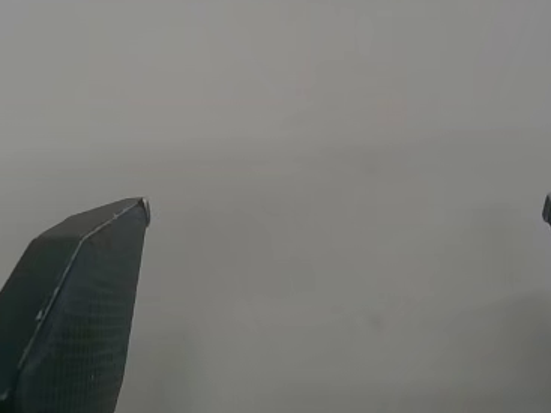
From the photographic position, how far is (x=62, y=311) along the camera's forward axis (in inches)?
2.60

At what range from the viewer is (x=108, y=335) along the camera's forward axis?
0.080m

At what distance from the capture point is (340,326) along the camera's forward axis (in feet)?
0.364

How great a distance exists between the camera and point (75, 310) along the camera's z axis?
0.069 m

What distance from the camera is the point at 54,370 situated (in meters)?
0.064

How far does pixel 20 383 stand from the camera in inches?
2.27

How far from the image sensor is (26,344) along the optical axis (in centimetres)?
6.0

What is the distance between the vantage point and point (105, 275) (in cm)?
8.1

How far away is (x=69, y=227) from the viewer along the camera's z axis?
7.9 cm
